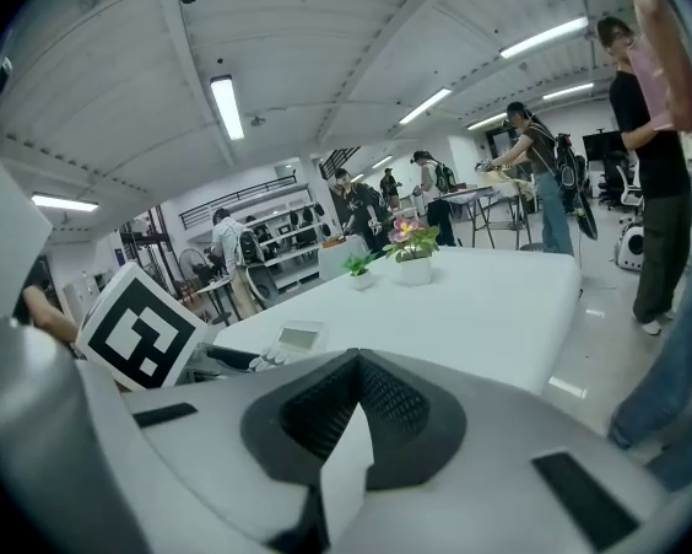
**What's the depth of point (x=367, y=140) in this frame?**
I'd say 12.9 feet.

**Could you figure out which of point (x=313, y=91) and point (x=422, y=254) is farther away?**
Looks like point (x=313, y=91).

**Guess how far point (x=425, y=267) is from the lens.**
Looks like 1.3 feet.

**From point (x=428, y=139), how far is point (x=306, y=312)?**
roughly 17.2 feet

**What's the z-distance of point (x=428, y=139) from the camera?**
Estimated at 12.1 feet.

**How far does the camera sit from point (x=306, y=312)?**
Approximately 1.6 feet.

